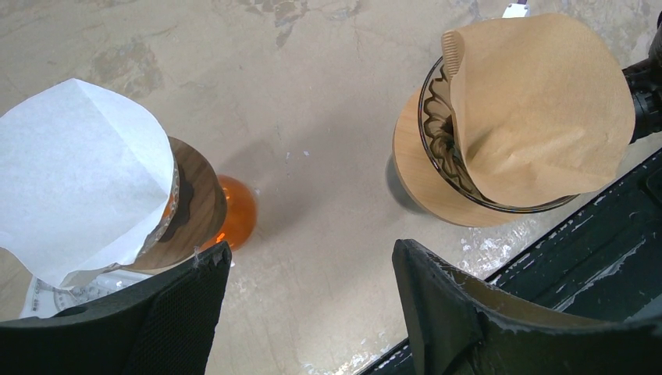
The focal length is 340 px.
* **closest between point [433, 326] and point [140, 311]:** point [140, 311]
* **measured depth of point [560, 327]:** 6 centimeters
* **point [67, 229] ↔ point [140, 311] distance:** 15 centimeters
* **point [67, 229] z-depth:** 19 centimeters
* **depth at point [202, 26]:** 42 centimeters
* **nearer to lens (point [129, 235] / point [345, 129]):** point [129, 235]
